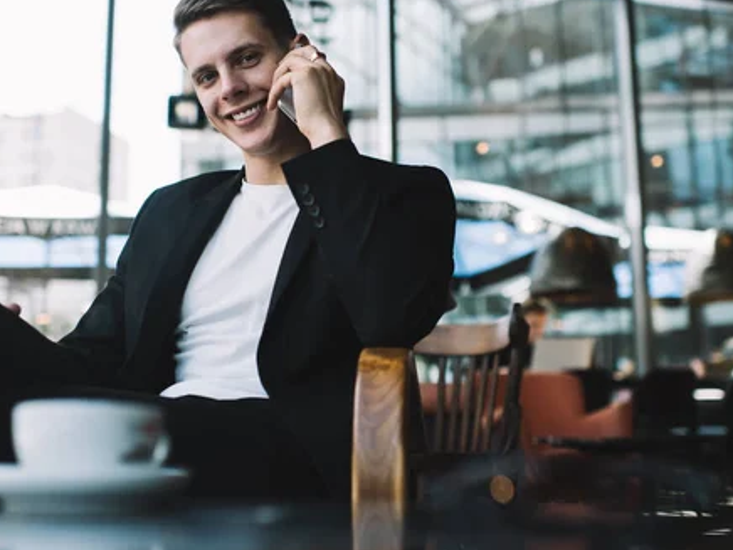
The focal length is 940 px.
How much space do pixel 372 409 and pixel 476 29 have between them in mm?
8391

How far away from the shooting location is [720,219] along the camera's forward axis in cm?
908

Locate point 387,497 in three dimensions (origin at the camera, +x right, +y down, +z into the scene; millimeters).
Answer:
(14, 146, 619)

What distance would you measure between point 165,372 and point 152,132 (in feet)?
18.9

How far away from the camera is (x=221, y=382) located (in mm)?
1130

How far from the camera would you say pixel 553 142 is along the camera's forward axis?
910 cm

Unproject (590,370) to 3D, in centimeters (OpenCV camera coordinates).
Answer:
(149, 64, 626)

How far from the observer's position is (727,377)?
7494 mm

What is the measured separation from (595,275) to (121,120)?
3.38 meters

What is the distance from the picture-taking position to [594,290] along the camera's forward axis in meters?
6.07

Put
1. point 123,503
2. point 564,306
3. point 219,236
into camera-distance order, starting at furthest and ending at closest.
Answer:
1. point 564,306
2. point 219,236
3. point 123,503

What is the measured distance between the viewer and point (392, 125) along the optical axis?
23.2 feet

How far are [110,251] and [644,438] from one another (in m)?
4.02

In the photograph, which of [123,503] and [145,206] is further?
[145,206]

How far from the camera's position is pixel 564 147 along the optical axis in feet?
29.7

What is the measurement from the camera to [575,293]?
6303 mm

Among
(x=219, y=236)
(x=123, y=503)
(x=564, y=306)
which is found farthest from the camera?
(x=564, y=306)

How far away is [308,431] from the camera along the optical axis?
91 cm

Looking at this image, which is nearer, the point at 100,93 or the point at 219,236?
the point at 219,236

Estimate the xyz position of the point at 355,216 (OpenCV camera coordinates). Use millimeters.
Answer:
(-11, -60, 958)

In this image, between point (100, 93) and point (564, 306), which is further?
point (564, 306)

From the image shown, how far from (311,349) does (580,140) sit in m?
8.32

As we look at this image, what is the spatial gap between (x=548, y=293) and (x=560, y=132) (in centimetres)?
325
